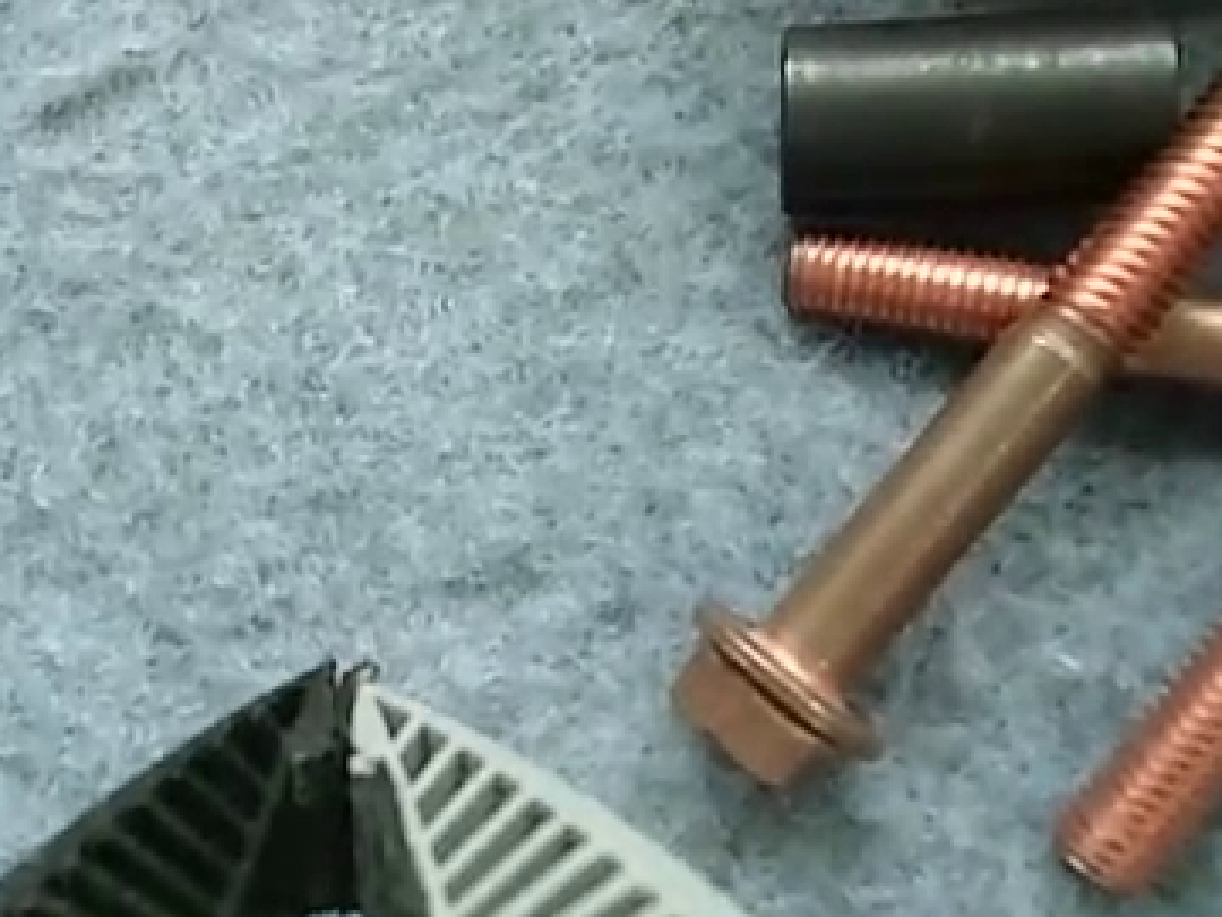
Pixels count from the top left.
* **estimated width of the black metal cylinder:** 0.6 in
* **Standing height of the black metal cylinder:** 0.6 in
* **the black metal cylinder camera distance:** 5.5 in
